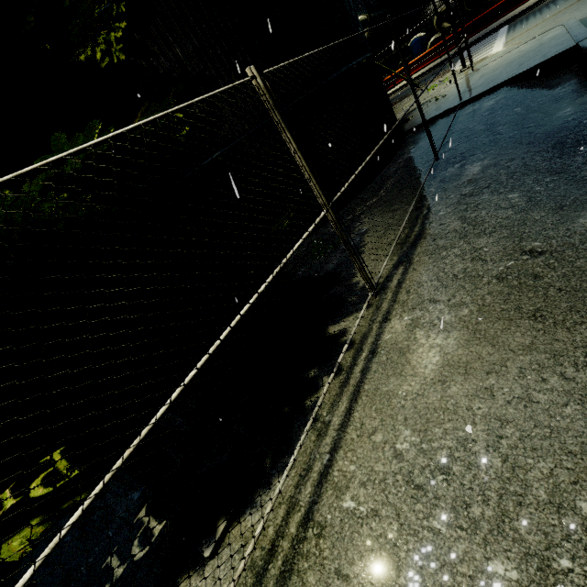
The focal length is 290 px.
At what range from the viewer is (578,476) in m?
1.94

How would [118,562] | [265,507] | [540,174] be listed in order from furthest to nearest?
[540,174] > [118,562] > [265,507]

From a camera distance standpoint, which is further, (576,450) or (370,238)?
(370,238)

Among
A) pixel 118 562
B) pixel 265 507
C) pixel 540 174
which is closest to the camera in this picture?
pixel 265 507

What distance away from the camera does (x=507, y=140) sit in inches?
239

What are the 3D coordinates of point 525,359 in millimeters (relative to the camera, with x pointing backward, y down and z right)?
(-2549, 570, 2011)

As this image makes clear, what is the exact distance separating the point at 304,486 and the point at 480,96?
12.3 m

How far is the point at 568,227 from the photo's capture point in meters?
3.50

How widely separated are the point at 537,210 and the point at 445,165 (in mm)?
3286

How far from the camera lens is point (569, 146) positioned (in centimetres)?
507

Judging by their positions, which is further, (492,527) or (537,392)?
(537,392)

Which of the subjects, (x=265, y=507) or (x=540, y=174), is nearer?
(x=265, y=507)

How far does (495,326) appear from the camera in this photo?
292cm

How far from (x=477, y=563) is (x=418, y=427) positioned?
88 centimetres

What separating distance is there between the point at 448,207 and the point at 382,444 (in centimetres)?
430

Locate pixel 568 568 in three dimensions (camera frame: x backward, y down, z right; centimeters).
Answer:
(-174, 163, 163)

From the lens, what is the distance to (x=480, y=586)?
73.0 inches

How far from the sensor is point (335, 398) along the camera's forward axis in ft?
10.7

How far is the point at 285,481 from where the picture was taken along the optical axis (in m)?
2.81

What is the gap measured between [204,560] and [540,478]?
2.80 metres

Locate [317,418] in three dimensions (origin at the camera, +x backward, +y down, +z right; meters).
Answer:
(-3.18, 1.35, 0.26)

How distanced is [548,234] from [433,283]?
55.7 inches

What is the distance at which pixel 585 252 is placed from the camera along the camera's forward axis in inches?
125
